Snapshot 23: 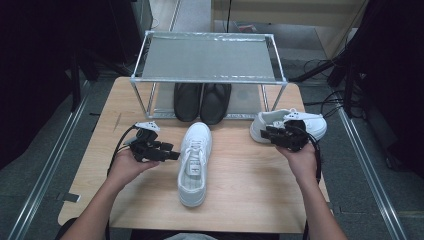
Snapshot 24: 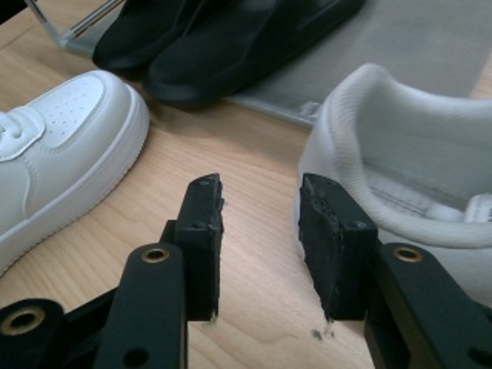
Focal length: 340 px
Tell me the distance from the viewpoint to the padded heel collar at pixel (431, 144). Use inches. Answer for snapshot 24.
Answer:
6.7 inches
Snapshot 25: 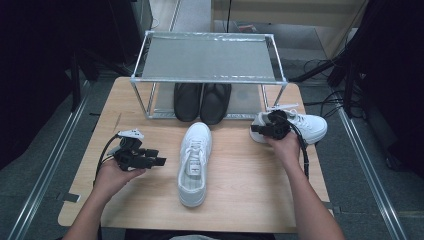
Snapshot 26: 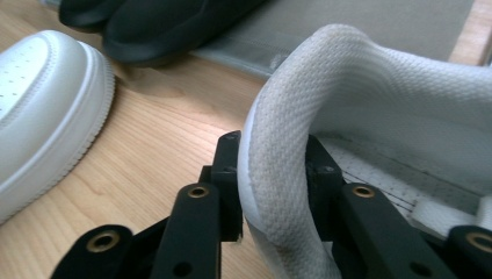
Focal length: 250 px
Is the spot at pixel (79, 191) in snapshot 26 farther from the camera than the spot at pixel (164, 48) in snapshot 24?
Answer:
no
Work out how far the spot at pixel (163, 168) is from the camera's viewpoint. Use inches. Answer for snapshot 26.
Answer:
6.9 inches
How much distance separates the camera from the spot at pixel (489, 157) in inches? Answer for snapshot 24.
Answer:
6.3 inches
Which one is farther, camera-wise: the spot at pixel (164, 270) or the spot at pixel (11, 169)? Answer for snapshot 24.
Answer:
the spot at pixel (11, 169)
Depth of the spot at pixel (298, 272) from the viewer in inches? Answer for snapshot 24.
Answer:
7.9 inches
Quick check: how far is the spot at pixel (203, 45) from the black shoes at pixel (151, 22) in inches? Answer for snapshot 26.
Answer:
1.7 inches
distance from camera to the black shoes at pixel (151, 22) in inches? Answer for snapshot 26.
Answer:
7.4 inches
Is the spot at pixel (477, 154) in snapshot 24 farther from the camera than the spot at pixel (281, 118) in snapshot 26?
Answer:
yes
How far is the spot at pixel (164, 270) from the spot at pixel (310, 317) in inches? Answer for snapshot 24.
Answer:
5.6 inches
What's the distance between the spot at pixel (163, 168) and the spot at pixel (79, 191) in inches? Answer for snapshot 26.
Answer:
2.7 inches
